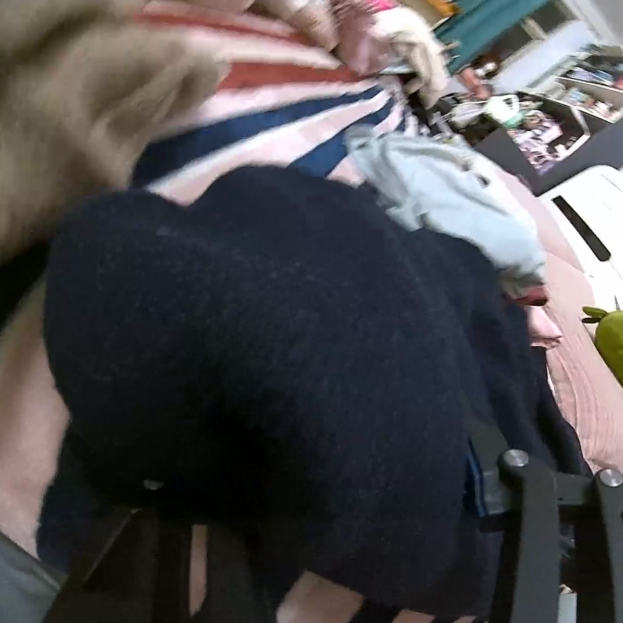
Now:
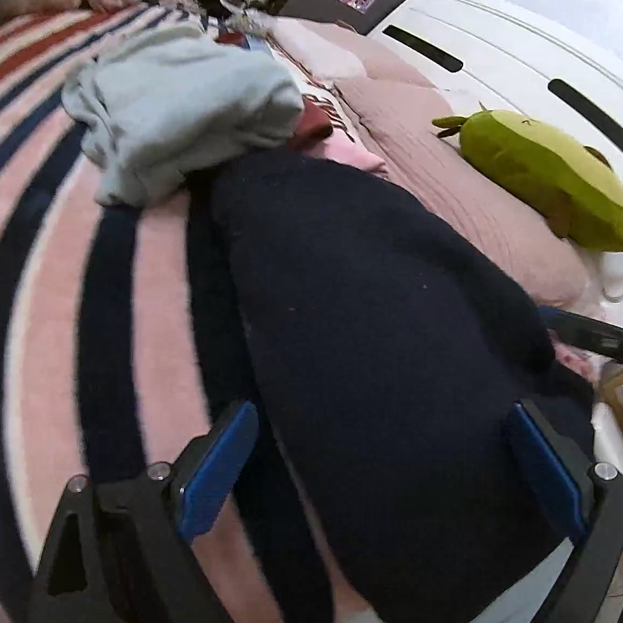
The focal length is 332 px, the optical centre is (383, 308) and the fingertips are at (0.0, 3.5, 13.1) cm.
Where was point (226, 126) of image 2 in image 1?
[503, 274]
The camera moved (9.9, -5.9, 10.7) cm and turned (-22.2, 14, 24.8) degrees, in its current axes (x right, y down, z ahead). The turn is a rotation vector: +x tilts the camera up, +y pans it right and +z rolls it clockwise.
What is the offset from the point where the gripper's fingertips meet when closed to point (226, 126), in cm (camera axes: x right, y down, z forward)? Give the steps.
Same point in image 1: (503, 274)
Lens distortion: too large to triangulate
Depth ≈ 17.7 cm
Right of the camera ≈ -10.4 cm
Down from the camera ≈ -12.0 cm
Offset = (right, down, depth) - fingertips = (-10.4, -12.0, 17.7) - (0.0, 3.5, 13.1) = (-10.4, -15.5, 4.6) cm
Would the fingertips close on that exact spot? no
